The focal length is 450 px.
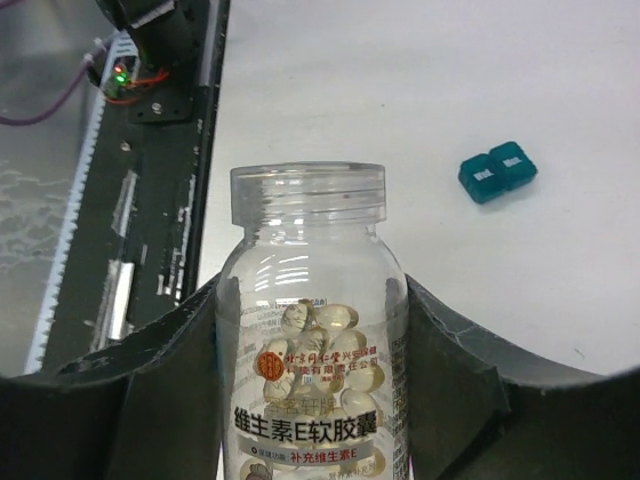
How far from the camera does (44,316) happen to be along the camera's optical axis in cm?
39.0

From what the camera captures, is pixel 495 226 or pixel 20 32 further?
pixel 20 32

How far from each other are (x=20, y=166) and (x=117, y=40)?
7.52 inches

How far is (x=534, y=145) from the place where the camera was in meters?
0.41

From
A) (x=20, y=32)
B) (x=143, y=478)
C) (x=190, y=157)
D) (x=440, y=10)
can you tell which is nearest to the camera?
(x=143, y=478)

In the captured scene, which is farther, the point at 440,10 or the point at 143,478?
the point at 440,10

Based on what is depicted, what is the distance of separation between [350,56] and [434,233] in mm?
227

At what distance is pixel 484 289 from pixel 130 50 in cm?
47.2

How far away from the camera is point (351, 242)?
0.10 metres

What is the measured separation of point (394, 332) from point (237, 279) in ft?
0.13

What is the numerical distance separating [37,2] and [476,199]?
0.61 metres

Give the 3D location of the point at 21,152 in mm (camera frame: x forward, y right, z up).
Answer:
(469, -318, 93)

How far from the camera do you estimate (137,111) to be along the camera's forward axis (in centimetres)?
46.9

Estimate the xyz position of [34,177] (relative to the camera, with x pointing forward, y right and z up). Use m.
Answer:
(0.453, -0.292, 0.064)

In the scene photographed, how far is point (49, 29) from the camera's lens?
0.55m

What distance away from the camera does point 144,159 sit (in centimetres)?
44.8

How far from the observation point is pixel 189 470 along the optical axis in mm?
92

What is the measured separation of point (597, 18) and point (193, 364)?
562 mm

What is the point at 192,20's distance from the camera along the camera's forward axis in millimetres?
522

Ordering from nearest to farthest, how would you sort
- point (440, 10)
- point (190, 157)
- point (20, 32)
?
point (190, 157)
point (440, 10)
point (20, 32)

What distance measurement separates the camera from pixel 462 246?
0.38 m

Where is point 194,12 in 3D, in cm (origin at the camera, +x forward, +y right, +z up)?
(52.9, -15.1, 27.5)

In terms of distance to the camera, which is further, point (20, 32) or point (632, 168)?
point (20, 32)
